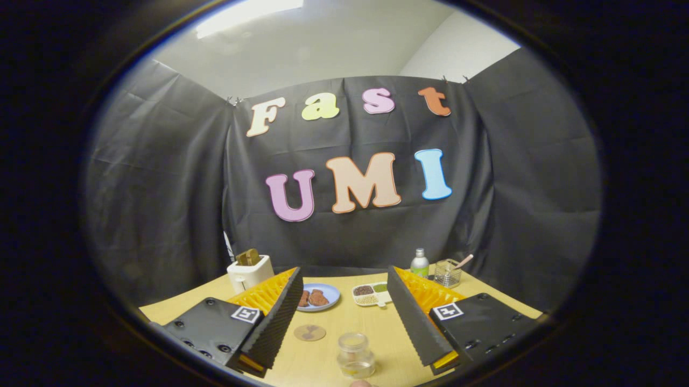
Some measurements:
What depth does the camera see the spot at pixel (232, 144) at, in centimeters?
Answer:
95.6
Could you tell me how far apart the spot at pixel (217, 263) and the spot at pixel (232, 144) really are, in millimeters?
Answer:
903
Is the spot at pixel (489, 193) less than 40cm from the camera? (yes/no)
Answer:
No.
